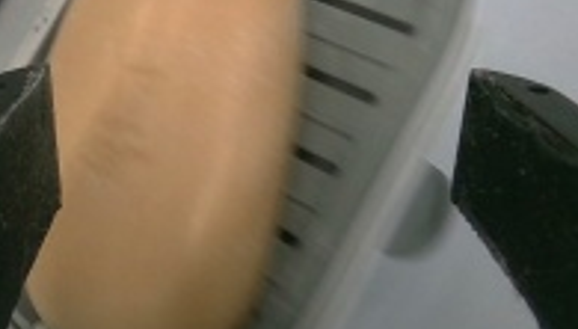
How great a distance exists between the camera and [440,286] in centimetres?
17.6

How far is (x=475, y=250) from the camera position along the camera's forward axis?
0.581ft

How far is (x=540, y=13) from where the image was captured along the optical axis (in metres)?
0.181

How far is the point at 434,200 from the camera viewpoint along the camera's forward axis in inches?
7.00

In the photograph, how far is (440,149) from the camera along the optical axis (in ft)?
0.590

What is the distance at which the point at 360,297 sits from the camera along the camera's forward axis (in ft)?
0.575
